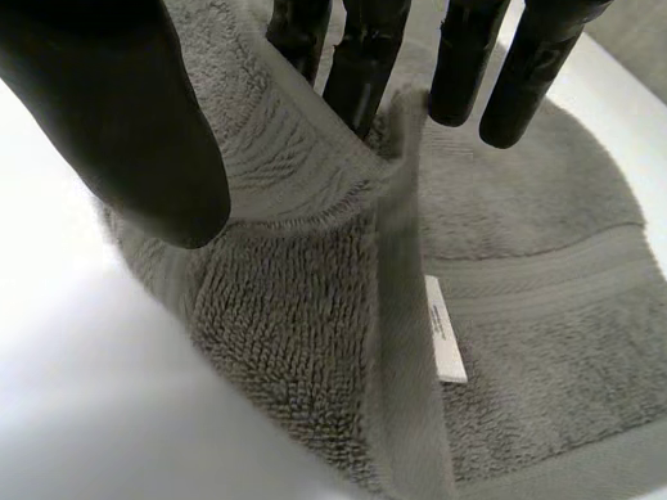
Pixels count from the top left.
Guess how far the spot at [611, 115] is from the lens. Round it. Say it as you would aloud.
fifty-five centimetres

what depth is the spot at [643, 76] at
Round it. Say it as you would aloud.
sixty-three centimetres

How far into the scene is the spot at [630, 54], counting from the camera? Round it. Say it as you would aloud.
sixty-three centimetres

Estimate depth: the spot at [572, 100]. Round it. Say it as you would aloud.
fifty-four centimetres

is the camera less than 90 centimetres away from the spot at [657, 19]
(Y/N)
Y

